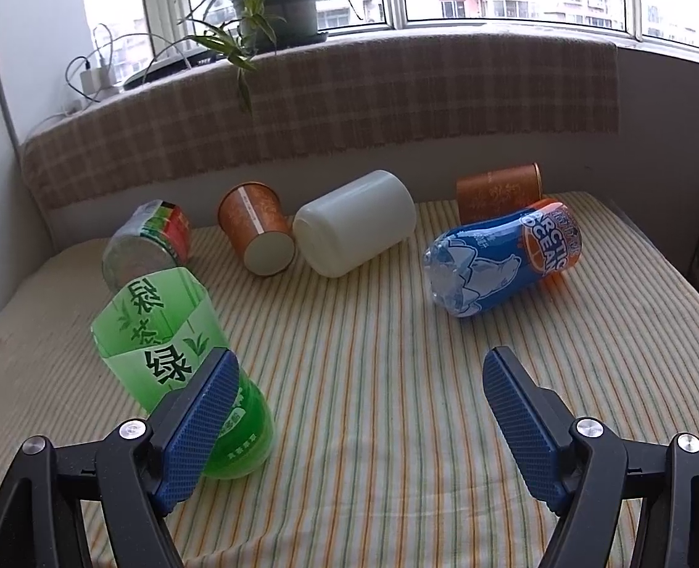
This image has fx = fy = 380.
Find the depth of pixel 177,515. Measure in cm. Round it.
18 cm
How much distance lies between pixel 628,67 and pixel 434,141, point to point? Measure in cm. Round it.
30 cm
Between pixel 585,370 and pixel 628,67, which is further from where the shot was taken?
Pixel 628,67
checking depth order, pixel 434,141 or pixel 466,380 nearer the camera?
Pixel 466,380
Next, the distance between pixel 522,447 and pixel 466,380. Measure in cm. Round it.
16 cm
